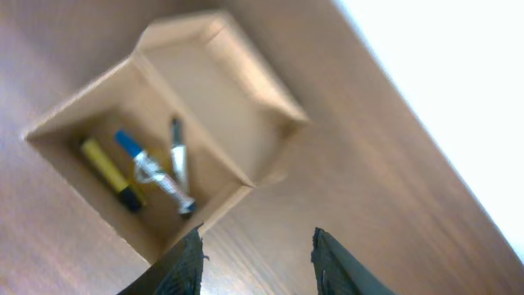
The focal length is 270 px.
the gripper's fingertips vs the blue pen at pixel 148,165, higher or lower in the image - Lower
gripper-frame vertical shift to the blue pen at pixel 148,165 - Down by 4.2 in
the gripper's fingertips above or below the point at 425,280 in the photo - Above
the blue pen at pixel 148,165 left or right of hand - Left
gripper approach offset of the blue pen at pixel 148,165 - 10.0 in
